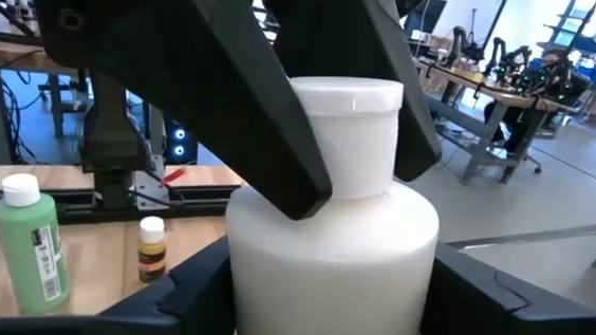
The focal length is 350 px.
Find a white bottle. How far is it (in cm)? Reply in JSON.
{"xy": [332, 270], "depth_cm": 6.4}
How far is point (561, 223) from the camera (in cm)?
280.4
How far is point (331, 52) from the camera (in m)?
0.10
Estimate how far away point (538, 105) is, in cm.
298.3
